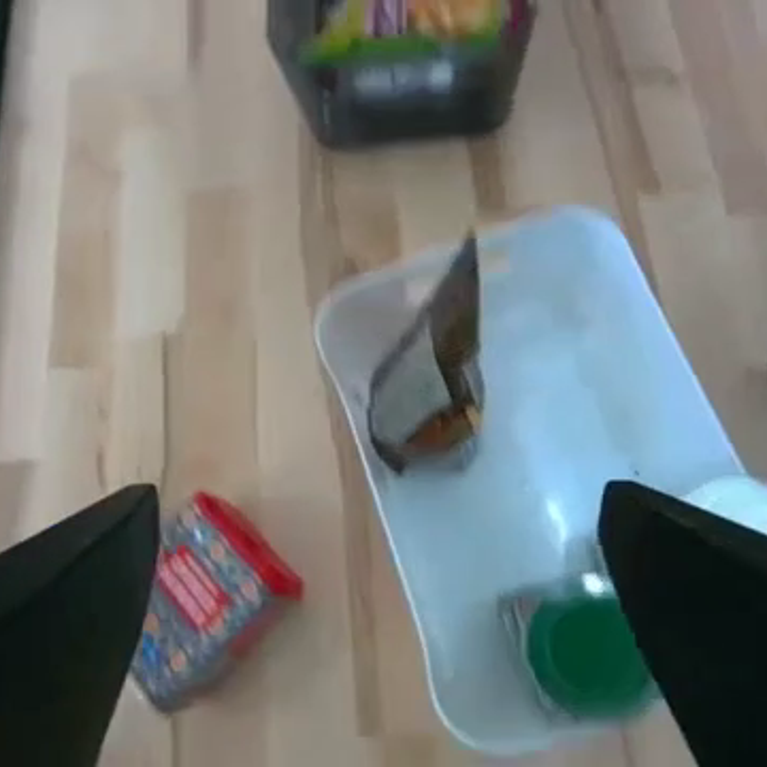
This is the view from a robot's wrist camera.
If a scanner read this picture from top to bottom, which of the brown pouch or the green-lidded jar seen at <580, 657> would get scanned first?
the brown pouch
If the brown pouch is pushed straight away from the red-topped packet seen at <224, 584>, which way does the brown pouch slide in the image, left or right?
right
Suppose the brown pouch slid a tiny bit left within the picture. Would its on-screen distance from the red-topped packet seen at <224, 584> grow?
no
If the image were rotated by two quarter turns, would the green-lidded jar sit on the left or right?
left
